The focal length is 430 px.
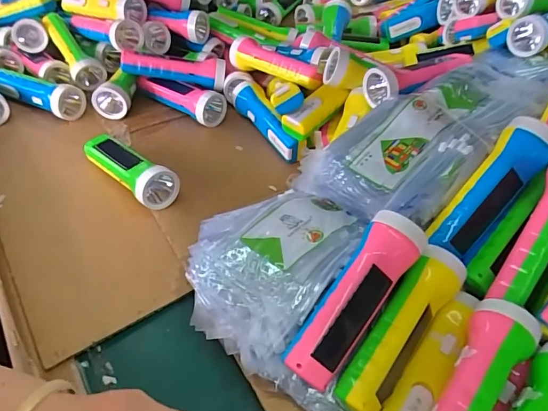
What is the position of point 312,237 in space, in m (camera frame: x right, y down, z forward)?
(0.039, 0.032, 0.425)

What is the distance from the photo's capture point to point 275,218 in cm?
46.0

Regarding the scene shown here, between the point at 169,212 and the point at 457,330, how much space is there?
1.241 ft

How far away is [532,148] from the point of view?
1.292 feet

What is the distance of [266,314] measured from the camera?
1.261 feet

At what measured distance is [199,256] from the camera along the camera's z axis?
17.75 inches

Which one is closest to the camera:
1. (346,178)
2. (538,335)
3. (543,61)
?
(538,335)

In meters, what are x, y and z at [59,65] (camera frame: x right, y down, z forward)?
(-0.365, -0.239, 0.740)

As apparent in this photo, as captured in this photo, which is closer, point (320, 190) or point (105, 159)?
point (320, 190)

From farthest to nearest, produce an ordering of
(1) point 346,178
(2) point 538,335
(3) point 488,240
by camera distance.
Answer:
(1) point 346,178
(3) point 488,240
(2) point 538,335

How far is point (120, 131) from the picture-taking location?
67.5cm

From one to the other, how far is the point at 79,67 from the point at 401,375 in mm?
678

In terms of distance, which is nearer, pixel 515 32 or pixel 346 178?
pixel 346 178

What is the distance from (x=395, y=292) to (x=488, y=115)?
9.59 inches

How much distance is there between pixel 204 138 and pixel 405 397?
456 mm

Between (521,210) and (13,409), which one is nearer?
(13,409)

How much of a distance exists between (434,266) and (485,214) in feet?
0.256

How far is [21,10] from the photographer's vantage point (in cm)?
83.8

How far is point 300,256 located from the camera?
413 mm

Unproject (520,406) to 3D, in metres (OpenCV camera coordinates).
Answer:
(0.186, 0.152, 0.316)

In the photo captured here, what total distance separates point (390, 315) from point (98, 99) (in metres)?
0.548

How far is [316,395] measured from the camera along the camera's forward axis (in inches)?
14.66

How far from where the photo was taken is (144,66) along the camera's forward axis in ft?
2.302
